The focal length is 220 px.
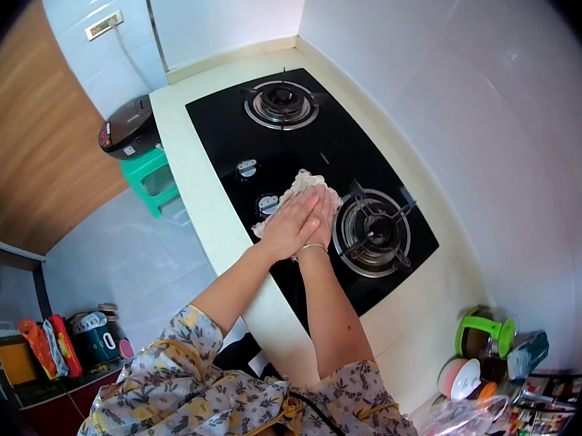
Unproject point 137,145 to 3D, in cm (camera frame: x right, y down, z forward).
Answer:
(-75.8, -36.7, 87.3)

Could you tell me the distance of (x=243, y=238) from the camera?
459 millimetres

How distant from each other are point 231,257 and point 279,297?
0.127m

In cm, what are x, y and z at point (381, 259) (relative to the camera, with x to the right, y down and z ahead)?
(21.3, 9.6, 48.8)

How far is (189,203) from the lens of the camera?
472mm

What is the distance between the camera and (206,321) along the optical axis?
27.8 centimetres

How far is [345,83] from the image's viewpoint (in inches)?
24.32

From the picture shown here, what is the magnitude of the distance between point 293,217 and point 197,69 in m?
0.627

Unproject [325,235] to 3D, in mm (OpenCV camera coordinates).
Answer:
(69, 35, 444)

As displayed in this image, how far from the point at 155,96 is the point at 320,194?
0.631m

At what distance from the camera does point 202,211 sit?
18.39 inches

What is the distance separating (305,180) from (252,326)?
334 mm

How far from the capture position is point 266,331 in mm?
410

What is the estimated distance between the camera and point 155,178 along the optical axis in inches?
51.13

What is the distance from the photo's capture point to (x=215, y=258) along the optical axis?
1.452 ft

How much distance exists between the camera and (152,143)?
88.3 centimetres
